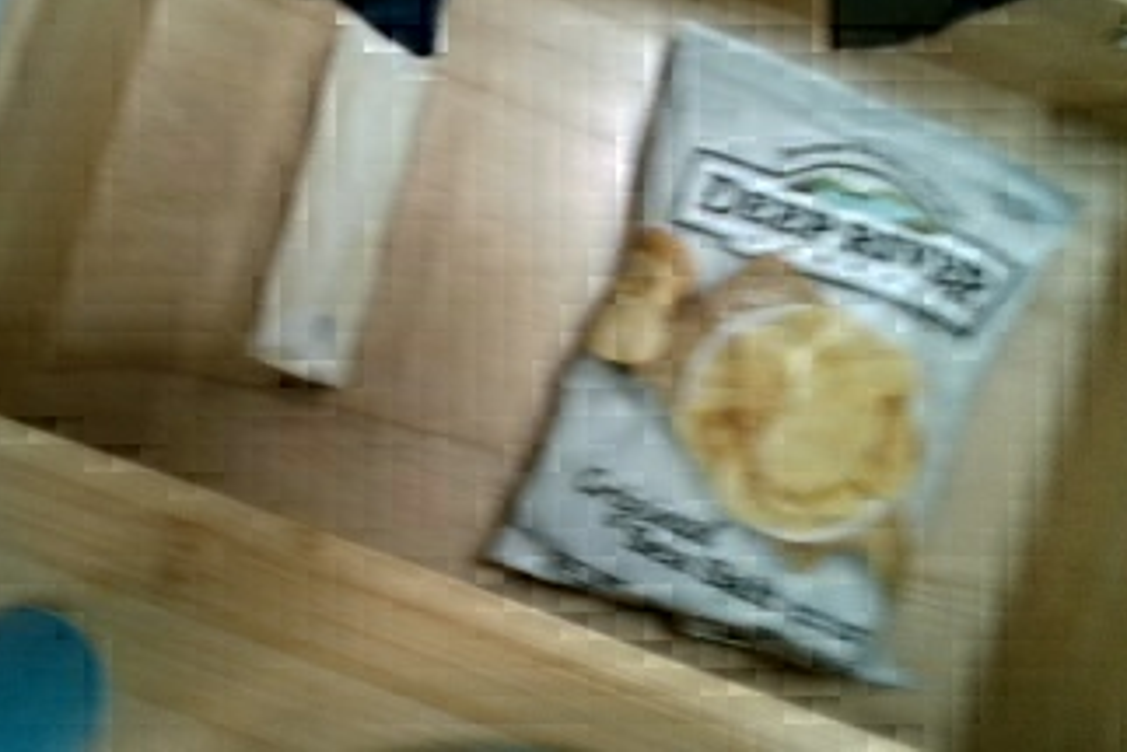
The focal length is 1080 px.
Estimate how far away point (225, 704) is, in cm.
26.7
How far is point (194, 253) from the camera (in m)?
0.370
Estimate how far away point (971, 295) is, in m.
0.329
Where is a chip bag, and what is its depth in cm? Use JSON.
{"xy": [841, 246], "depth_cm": 32.9}
